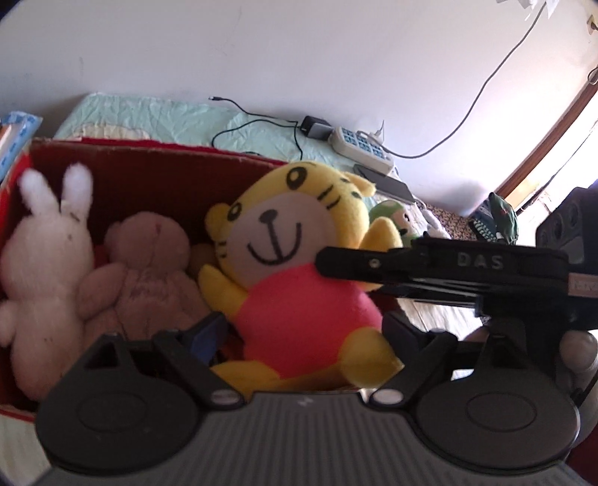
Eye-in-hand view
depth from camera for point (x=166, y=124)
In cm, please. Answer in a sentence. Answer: Point (x=166, y=124) lies at roughly 41.2 cm from the camera.
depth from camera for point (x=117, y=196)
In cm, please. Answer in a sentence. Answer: Point (x=117, y=196) lies at roughly 19.1 cm from the camera.
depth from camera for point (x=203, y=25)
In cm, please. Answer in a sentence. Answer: Point (x=203, y=25) lies at roughly 36.8 cm from the camera.
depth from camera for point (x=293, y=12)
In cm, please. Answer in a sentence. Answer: Point (x=293, y=12) lies at roughly 39.9 cm from the camera.
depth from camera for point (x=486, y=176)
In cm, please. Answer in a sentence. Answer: Point (x=486, y=176) lies at roughly 109.5 cm from the camera.
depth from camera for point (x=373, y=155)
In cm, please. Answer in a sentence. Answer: Point (x=373, y=155) lies at roughly 63.6 cm from the camera.
